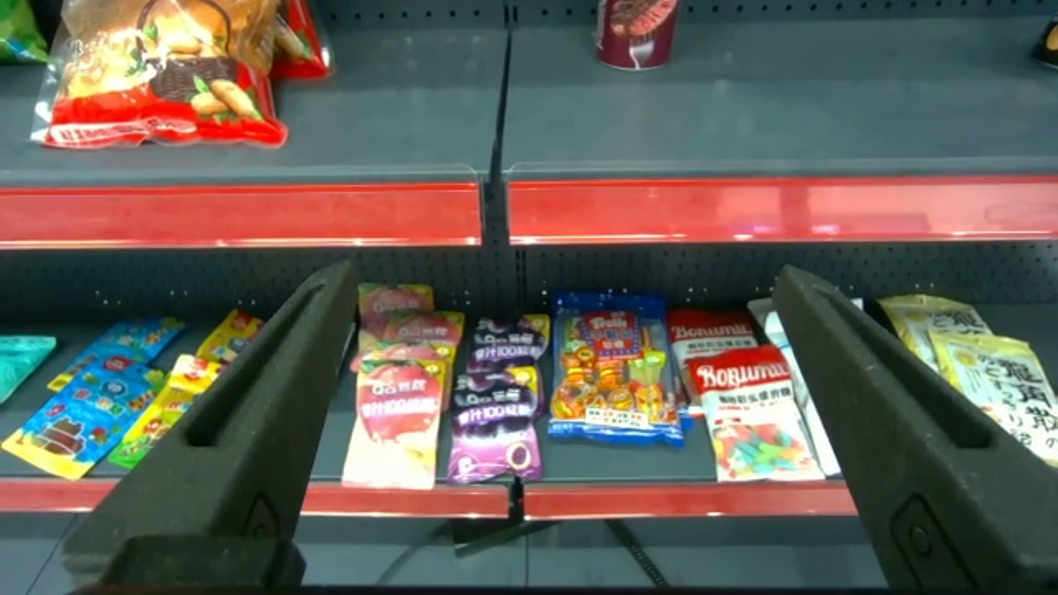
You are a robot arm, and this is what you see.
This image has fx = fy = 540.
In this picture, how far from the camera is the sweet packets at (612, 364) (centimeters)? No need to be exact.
71 centimeters
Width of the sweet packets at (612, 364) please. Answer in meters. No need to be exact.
0.16 meters
